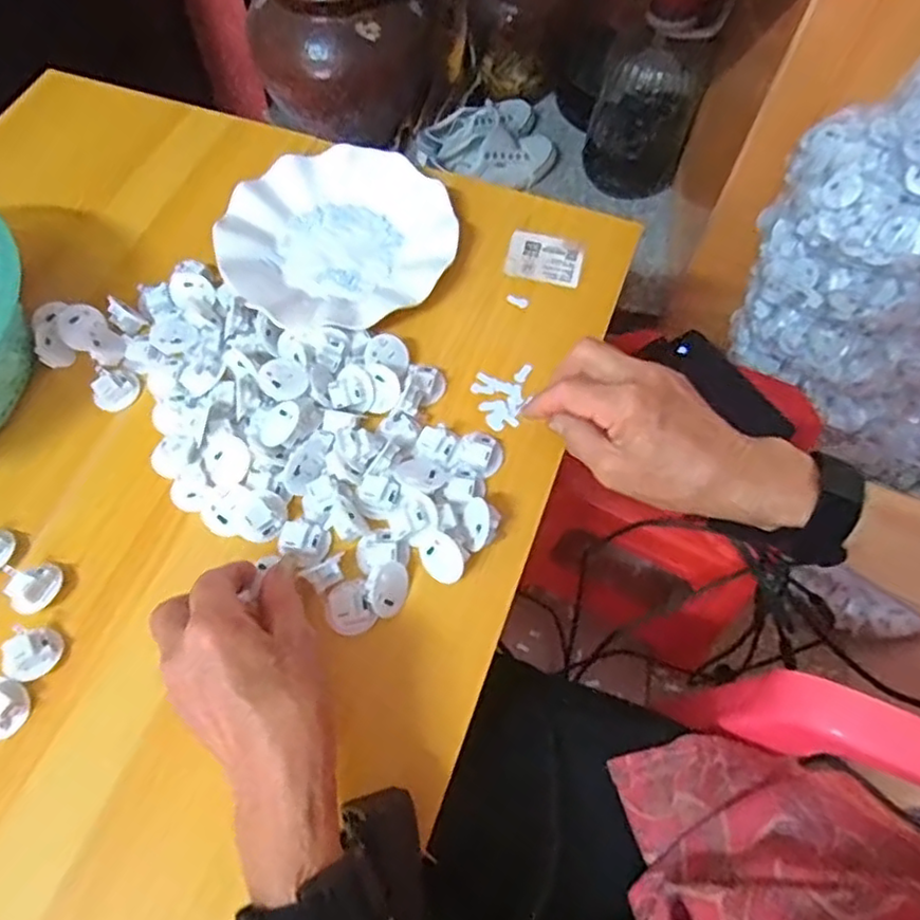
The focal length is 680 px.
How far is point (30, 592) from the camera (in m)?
0.40
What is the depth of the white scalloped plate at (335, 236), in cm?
53.9
